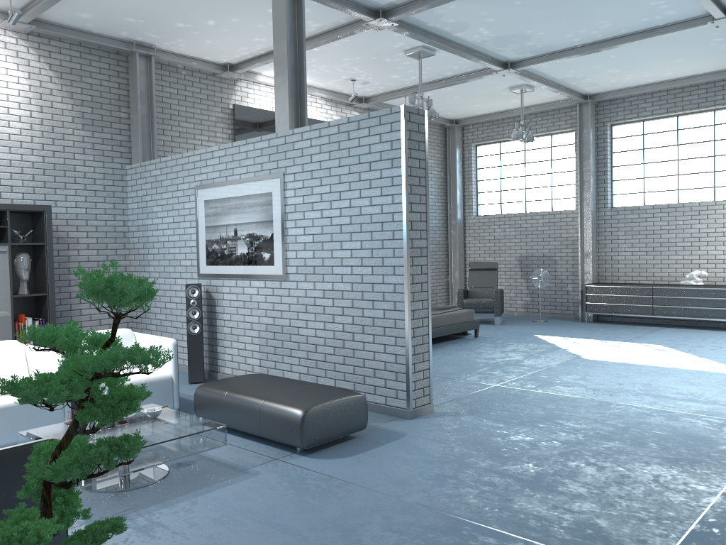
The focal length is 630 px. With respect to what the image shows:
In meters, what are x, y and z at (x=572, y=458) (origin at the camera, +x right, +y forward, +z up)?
(1.35, 4.04, -1.19)

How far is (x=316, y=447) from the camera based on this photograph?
4.38 meters

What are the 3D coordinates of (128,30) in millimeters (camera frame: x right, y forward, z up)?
(-2755, 7391, 2838)

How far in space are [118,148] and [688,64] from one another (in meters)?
8.17

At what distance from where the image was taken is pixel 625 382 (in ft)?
20.3

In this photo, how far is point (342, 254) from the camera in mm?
5479

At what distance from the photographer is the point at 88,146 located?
763 centimetres

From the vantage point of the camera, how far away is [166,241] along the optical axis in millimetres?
7402

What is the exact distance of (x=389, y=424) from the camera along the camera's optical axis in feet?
16.1

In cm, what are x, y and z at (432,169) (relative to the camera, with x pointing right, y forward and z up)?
(141, 1282, 209)

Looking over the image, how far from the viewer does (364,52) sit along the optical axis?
8391 millimetres

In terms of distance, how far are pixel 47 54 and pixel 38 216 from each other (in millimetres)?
1969

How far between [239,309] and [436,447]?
294 cm

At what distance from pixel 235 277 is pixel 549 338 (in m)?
4.97

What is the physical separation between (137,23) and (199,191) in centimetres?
212

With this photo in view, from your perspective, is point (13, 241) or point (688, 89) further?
point (688, 89)

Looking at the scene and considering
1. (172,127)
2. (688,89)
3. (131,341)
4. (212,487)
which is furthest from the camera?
(688,89)

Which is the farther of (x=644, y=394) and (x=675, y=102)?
(x=675, y=102)

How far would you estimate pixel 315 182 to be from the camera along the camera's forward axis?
567 cm

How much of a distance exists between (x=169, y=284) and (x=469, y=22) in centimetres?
467

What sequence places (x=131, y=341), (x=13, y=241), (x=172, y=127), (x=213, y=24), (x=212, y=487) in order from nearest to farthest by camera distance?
(x=212, y=487)
(x=131, y=341)
(x=13, y=241)
(x=213, y=24)
(x=172, y=127)

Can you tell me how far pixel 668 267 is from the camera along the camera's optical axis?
10.5 m

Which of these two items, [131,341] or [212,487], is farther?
[131,341]
